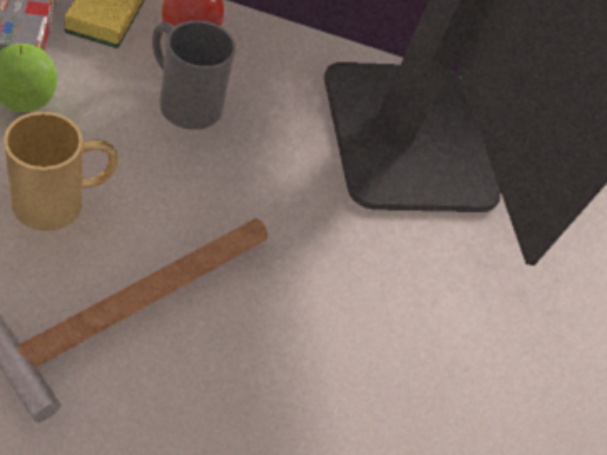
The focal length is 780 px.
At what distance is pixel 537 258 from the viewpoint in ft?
2.202

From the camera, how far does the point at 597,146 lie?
600 millimetres

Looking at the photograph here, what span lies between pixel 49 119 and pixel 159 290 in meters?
0.192

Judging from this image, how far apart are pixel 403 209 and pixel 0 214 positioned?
420 mm

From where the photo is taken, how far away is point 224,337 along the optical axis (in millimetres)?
717

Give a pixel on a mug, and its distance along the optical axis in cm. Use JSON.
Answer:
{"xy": [189, 84], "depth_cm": 81.5}

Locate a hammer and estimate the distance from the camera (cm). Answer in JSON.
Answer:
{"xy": [99, 318], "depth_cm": 67.0}

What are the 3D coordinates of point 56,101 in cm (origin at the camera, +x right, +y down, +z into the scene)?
(-27.3, -14.1, 84.5)

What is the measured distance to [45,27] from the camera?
86.9cm

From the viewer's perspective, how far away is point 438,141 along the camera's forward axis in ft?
3.037

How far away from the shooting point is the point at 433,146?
91.9 centimetres

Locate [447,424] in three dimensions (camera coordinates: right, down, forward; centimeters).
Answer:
(12.8, 17.8, 71.9)

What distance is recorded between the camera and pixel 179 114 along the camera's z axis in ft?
2.787

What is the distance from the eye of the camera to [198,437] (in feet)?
2.134

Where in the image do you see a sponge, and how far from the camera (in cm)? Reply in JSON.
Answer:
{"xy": [106, 7], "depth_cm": 91.8}
